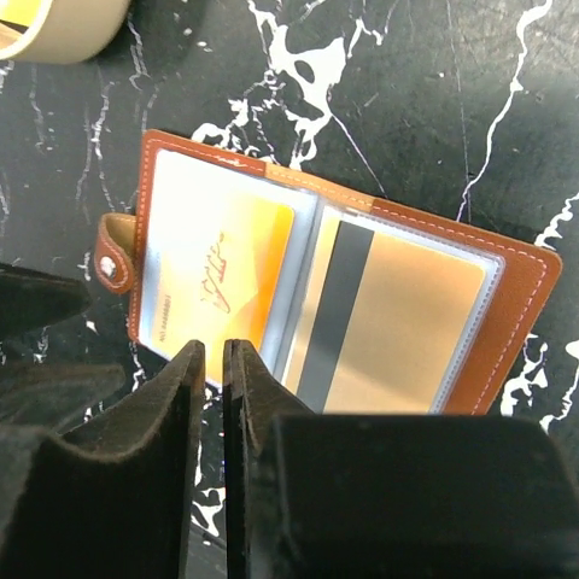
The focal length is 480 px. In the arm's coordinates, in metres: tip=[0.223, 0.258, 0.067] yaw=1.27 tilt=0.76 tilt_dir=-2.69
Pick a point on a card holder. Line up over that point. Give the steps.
Card holder: at (392, 308)
Going straight down, the gripper lands at: (275, 305)
Gap right in the picture: about 0.044 m
Gap up in the picture: about 0.008 m
Picture right, in the arm's axes = (cos(yaw), sin(yaw)) = (cos(1.27), sin(1.27)) = (0.296, 0.955)
Picture up, in the arm's axes = (-sin(yaw), cos(yaw)) = (-0.955, 0.296)
Move = gap right * picture right + gap up * picture up = 0.044 * (0.296, 0.955) + 0.008 * (-0.955, 0.296) = (0.005, 0.044) m
New position = tip + move = (0.223, 0.258) + (0.005, 0.044) = (0.228, 0.302) m
Length of the move = sqrt(0.005^2 + 0.044^2) = 0.044 m
Lined up before the move (within 0.02 m)? 0.044 >= 0.02, so no
